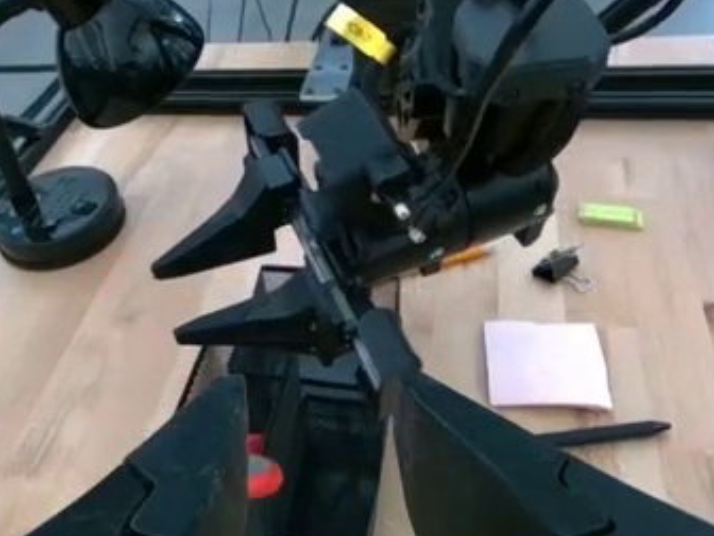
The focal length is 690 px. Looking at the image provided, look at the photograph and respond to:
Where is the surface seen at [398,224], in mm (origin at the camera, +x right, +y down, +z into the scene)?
(18, -20, 329)

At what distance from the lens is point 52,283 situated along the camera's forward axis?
577 millimetres

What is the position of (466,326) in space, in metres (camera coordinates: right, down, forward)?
(0.078, 0.044, 0.529)

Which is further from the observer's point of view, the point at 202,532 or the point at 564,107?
the point at 564,107

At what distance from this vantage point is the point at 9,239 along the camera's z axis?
1.927 ft

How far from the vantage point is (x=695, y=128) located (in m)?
0.702

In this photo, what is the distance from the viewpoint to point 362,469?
438 millimetres

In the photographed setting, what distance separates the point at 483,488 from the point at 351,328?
23.8cm

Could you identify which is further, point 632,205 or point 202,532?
point 632,205

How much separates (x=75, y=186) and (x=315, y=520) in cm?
40.7

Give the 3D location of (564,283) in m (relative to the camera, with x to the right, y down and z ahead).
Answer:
(0.156, 0.013, 0.558)

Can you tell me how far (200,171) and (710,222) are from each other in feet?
1.495

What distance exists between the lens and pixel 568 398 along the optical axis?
47.3 cm

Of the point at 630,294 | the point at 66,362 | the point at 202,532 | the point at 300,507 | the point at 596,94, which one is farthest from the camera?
the point at 596,94

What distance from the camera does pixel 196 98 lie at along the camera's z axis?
2.549 feet

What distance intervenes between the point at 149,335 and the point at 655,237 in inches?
16.24

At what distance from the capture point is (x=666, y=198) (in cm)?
62.9

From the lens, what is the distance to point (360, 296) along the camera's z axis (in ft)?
1.081

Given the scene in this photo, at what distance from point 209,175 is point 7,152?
0.196m

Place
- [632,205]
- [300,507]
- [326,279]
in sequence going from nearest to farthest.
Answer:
[326,279], [300,507], [632,205]

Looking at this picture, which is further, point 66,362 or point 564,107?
point 66,362

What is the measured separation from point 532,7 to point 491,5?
26mm

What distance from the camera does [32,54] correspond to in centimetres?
298.2
